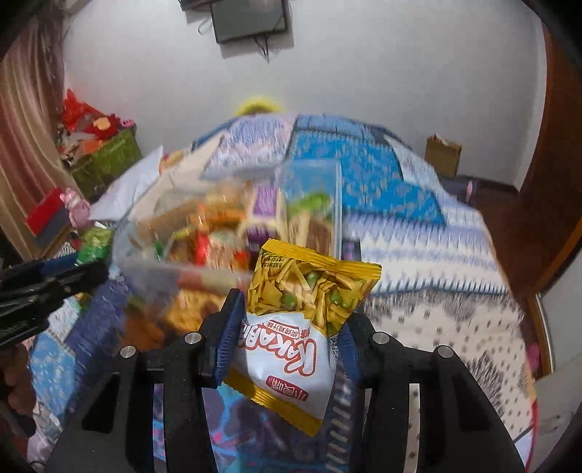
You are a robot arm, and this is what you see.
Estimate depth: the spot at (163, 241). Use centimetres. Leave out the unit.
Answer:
24.1
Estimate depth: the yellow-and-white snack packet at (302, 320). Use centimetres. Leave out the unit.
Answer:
9.2
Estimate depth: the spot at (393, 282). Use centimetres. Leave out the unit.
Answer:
21.5
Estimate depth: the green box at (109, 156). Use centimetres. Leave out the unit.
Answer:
110.9
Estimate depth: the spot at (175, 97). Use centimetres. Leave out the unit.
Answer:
113.5
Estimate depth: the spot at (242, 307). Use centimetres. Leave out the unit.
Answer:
10.6
